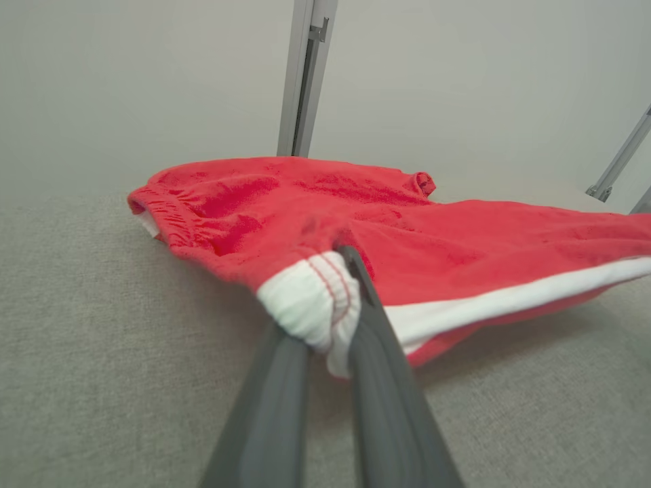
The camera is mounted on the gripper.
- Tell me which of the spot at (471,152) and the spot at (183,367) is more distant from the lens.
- the spot at (471,152)
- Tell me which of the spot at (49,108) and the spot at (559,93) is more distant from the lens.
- the spot at (559,93)
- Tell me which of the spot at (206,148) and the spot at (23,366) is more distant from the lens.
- the spot at (206,148)
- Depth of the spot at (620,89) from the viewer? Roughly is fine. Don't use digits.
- eighty-one centimetres
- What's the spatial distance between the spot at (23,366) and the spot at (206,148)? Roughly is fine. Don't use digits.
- forty-seven centimetres
